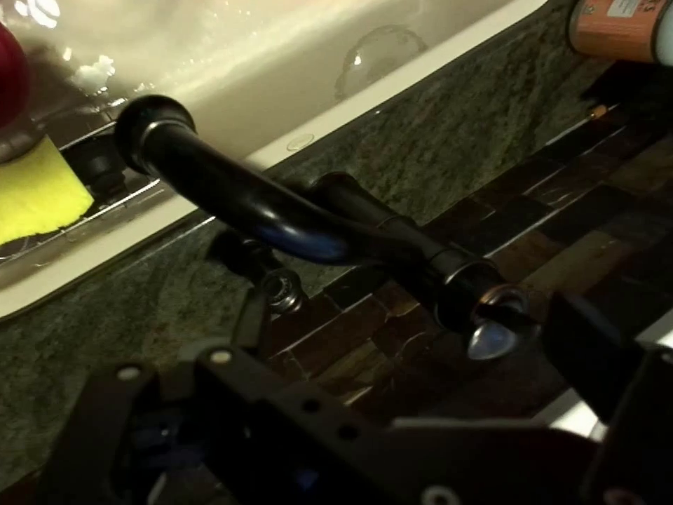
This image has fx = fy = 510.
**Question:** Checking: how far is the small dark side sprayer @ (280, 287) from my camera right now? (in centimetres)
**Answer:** 36.6 cm.

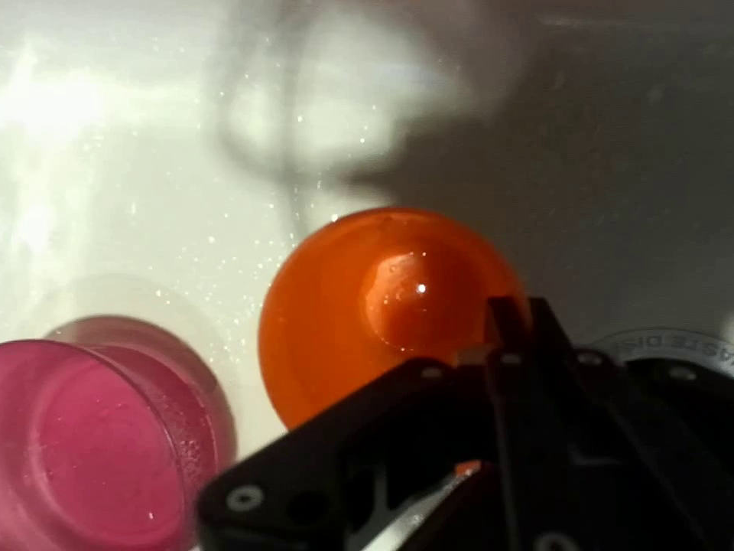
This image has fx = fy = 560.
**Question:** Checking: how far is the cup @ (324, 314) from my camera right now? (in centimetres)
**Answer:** 19.6 cm.

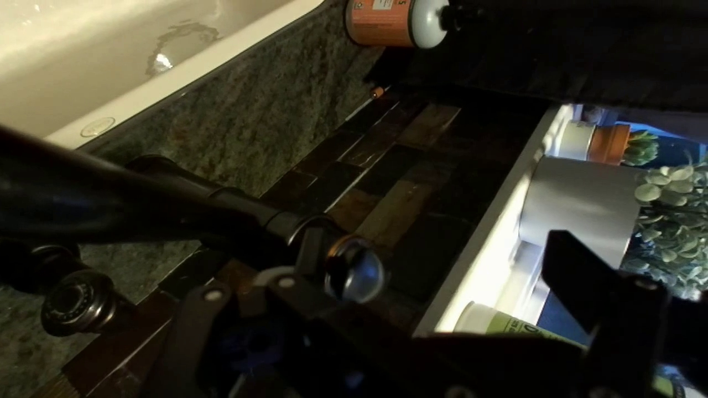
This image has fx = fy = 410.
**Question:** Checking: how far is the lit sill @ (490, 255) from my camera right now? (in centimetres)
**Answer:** 34.2 cm.

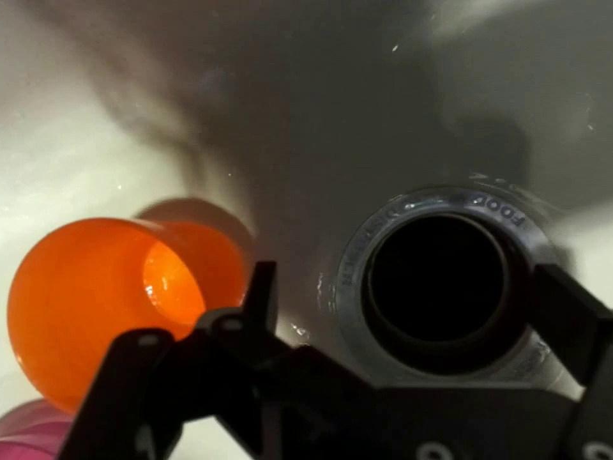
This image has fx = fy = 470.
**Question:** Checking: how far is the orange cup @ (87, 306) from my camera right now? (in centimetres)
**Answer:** 20.0 cm.

